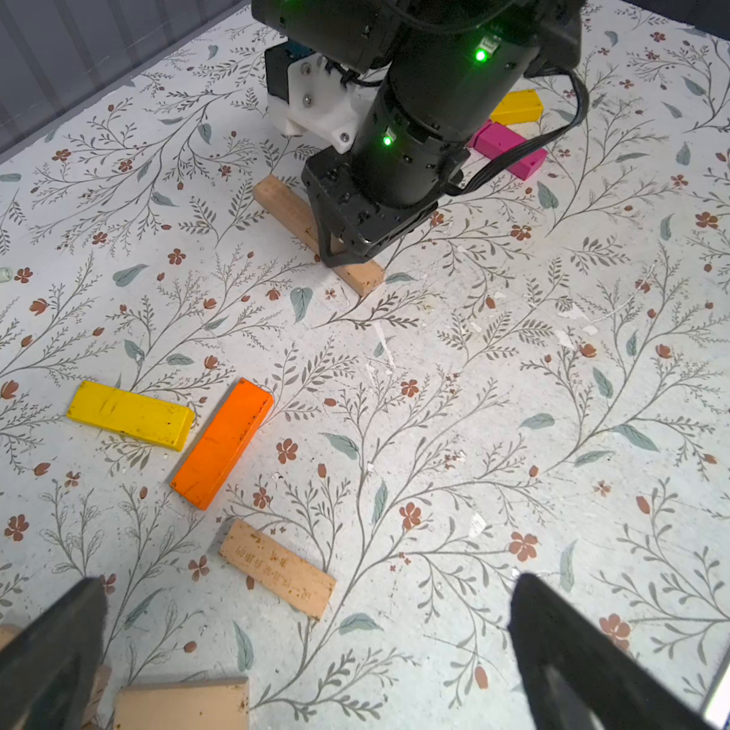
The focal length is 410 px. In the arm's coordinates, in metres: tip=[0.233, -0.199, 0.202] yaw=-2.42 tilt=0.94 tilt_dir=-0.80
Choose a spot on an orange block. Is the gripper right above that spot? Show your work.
Orange block: pixel (229, 432)
Where the gripper would land: (322, 587)
Gap right in the image ≈ -0.065 m
Gap up in the image ≈ 0.092 m
Image right, in the arm's axes = (cos(yaw), sin(yaw)) = (cos(-2.42), sin(-2.42)) = (-0.751, -0.661)
Image up, in the arm's axes = (-sin(yaw), cos(yaw)) = (0.661, -0.751)
Move = gap right × image right + gap up × image up = -0.065 × (-0.751, -0.661) + 0.092 × (0.661, -0.751) = (0.110, -0.026) m
New position = tip + move = (0.233, -0.199) + (0.110, -0.026) = (0.343, -0.225) m
Length of the move = √(0.110² + (-0.026)²) = 0.113 m
Lined up (within 0.02 m)? 0.113 ≥ 0.02, so no
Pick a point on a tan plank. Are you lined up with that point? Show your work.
Tan plank: pixel (282, 571)
Where the gripper would land: (322, 587)
Gap right in the image ≈ -0.025 m
Gap up in the image ≈ 0.008 m
Image right, in the arm's axes = (cos(yaw), sin(yaw)) = (cos(-2.42), sin(-2.42)) = (-0.751, -0.661)
Image up, in the arm's axes = (-sin(yaw), cos(yaw)) = (0.661, -0.751)
Move = gap right × image right + gap up × image up = -0.025 × (-0.751, -0.661) + 0.008 × (0.661, -0.751) = (0.024, 0.011) m
New position = tip + move = (0.233, -0.199) + (0.024, 0.011) = (0.257, -0.188) m
Length of the move = √(0.024² + 0.011²) = 0.026 m
Lined up (within 0.02 m)? 0.026 ≥ 0.02, so no
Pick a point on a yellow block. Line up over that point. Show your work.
Yellow block: pixel (104, 406)
Where the gripper would land: (322, 587)
Gap right in the image ≈ -0.160 m
Gap up in the image ≈ 0.112 m
Image right, in the arm's axes = (cos(yaw), sin(yaw)) = (cos(-2.42), sin(-2.42)) = (-0.751, -0.661)
Image up, in the arm's axes = (-sin(yaw), cos(yaw)) = (0.661, -0.751)
Move = gap right × image right + gap up × image up = -0.160 × (-0.751, -0.661) + 0.112 × (0.661, -0.751) = (0.194, 0.022) m
New position = tip + move = (0.233, -0.199) + (0.194, 0.022) = (0.427, -0.177) m
Length of the move = √(0.194² + 0.022²) = 0.195 m
Lined up before the move (within 0.02 m)? 0.195 ≥ 0.02, so no
